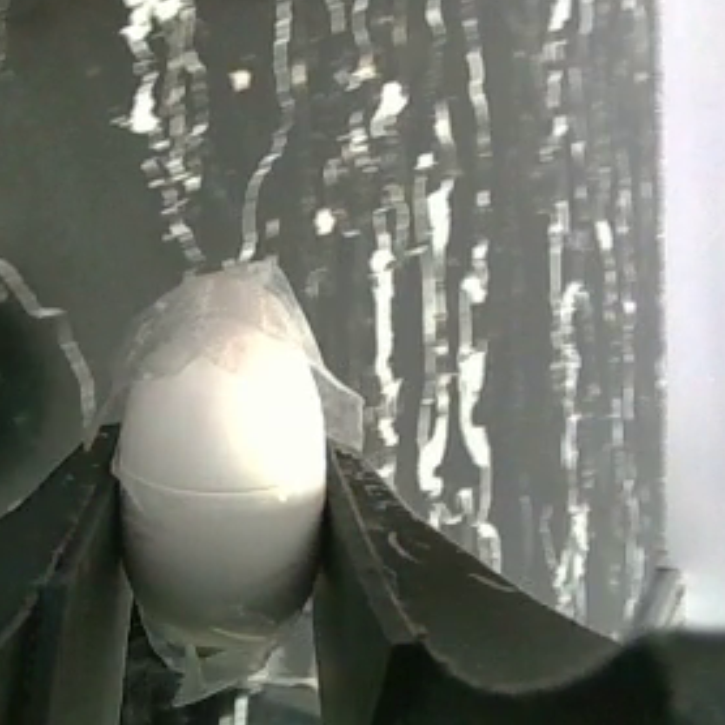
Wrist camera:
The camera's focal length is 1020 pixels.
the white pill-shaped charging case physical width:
2.3 cm
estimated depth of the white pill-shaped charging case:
11.0 cm
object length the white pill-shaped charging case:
3.6 cm
